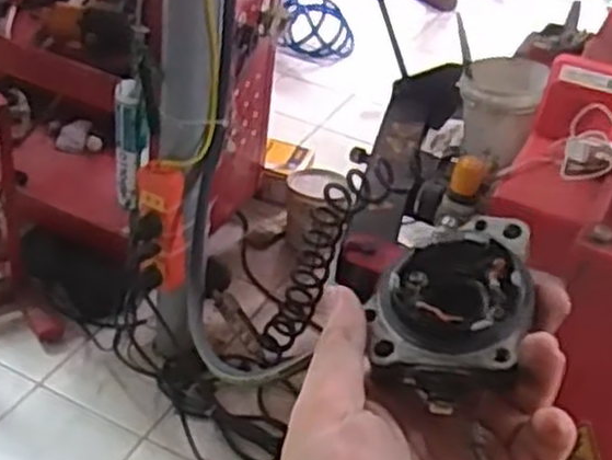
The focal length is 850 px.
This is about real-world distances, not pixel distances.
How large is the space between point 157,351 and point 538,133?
72.2 centimetres

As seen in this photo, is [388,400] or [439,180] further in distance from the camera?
[439,180]

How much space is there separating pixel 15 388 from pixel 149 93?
52.5cm

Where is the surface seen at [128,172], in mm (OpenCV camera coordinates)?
(-282, -91, 1351)

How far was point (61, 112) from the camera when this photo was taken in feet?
6.178

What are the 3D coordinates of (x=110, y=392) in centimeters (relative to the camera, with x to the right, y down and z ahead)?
(-31.2, 25.9, 135.3)

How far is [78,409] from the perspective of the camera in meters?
1.323

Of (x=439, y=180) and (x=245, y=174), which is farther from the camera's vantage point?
(x=245, y=174)

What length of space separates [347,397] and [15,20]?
1.512m

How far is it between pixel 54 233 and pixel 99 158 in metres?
0.360

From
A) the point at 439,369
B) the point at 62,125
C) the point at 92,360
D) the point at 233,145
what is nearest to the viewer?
the point at 439,369

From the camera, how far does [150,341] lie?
142.5 cm

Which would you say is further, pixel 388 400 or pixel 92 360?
pixel 92 360

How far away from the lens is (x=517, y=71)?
1285 millimetres

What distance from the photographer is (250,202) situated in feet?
5.968

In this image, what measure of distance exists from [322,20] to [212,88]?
1482 millimetres

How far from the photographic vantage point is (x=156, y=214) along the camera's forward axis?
121.8cm

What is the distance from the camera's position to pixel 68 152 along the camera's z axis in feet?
6.212

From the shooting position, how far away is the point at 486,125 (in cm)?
121.9

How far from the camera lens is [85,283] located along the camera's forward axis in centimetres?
158.7

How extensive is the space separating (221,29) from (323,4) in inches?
59.27

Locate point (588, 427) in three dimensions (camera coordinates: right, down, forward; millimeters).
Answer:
(346, 242, 1057)

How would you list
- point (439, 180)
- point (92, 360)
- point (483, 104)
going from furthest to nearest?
1. point (92, 360)
2. point (483, 104)
3. point (439, 180)
